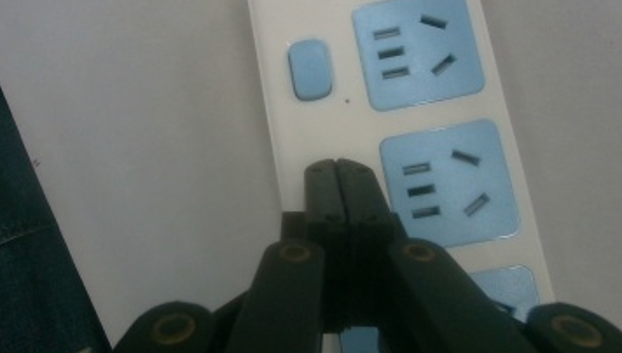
Which of point (287, 158) and point (166, 170) is at the front, depth-wise? Return JSON.
=> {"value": "point (287, 158)"}
Which of point (371, 343) and point (53, 28) is at the front, depth-wise? Return JSON.
=> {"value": "point (371, 343)"}
Which of point (304, 137) and point (539, 34) is at the front, depth-wise? Return JSON.
=> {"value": "point (304, 137)"}
Depth reading at point (605, 152), in centimeters? Return JSON.
=> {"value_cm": 13.4}
